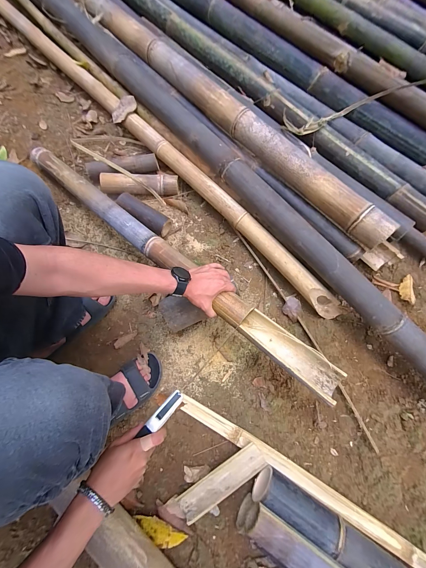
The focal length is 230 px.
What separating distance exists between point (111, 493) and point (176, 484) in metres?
0.29

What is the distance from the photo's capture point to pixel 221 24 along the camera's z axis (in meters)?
1.01

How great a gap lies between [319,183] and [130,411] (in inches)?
31.83

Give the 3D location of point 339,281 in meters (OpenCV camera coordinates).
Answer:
(0.325, -0.005, 0.607)

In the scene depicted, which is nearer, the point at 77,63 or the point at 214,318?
the point at 214,318

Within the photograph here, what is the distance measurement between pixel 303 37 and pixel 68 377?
123.7 cm

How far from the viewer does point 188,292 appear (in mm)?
502

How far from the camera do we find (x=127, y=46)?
3.293 feet

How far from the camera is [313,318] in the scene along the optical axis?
2.257 ft

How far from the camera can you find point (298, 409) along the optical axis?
0.62 m

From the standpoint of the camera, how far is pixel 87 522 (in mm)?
320

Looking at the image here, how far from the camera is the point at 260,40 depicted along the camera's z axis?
0.91m

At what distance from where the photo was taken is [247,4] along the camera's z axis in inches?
36.28

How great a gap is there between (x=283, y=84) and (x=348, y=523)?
4.474 ft

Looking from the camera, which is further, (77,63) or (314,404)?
(77,63)

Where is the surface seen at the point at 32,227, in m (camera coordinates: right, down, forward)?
(-0.274, -0.084, 0.350)

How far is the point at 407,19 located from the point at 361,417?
1.45 meters

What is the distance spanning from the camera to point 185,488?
0.56 metres

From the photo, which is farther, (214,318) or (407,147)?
(407,147)

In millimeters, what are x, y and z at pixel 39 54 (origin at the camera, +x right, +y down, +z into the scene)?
(-756, -993, 1020)

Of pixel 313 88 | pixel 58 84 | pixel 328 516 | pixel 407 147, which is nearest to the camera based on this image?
pixel 328 516

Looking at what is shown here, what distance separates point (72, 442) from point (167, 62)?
1.19 metres

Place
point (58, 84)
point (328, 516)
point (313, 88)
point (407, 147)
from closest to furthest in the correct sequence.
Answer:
point (328, 516), point (407, 147), point (313, 88), point (58, 84)
